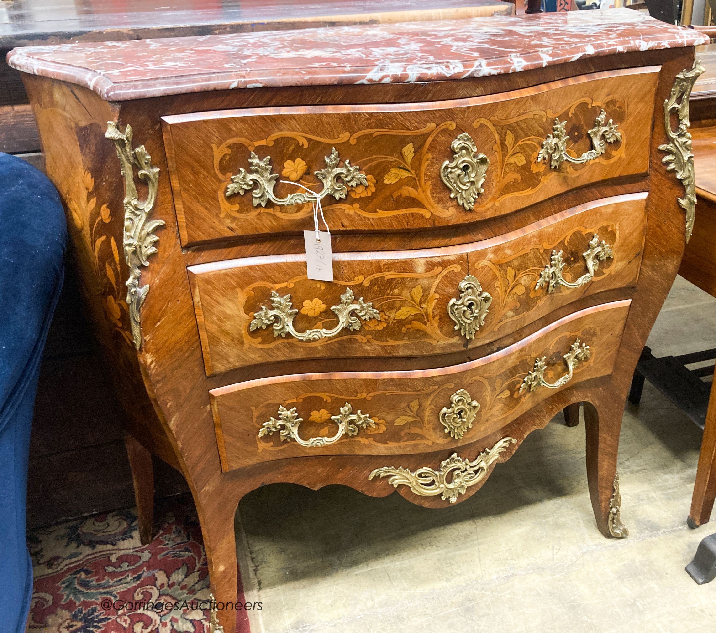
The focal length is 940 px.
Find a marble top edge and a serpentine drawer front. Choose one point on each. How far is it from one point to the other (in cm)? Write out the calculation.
Marble top edge: at (348, 53), depth ~ 130.2 cm
Serpentine drawer front: at (405, 156), depth ~ 126.8 cm
Gap in the image plane ~ 16.6 cm
Depth gap = 130.2 - 126.8 = 3.4 cm
Straight-line distance = sqrt(gap in the image plane**2 + depth gap**2) = sqrt(16.6**2 + 3.4**2) = 16.9 cm
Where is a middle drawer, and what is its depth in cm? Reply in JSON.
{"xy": [414, 292], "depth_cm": 135.5}
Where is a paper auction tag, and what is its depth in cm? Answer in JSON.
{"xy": [318, 255], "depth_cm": 131.2}
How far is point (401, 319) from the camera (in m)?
1.374
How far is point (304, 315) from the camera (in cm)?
135.7
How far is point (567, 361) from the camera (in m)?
1.569
